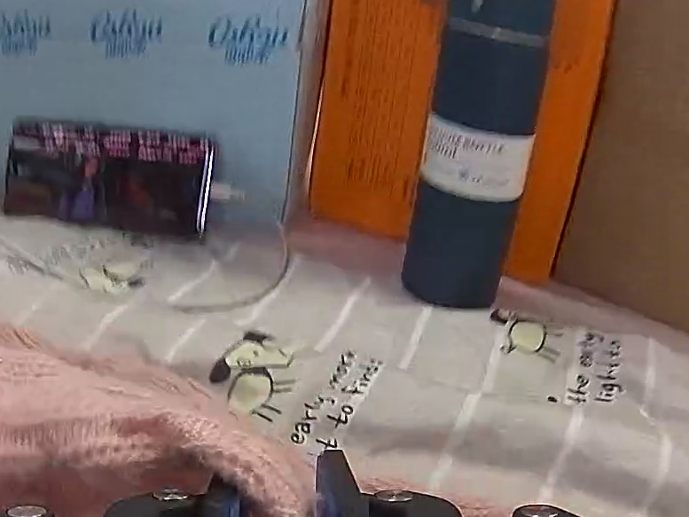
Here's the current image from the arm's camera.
- Turned a quarter turn clockwise, would the blue vacuum bottle seen at (489,84) sit above the phone in the picture?
- No
- Which has fewer pixel columns between it and the image's right edge: the phone or the blue vacuum bottle seen at (489,84)?
- The blue vacuum bottle
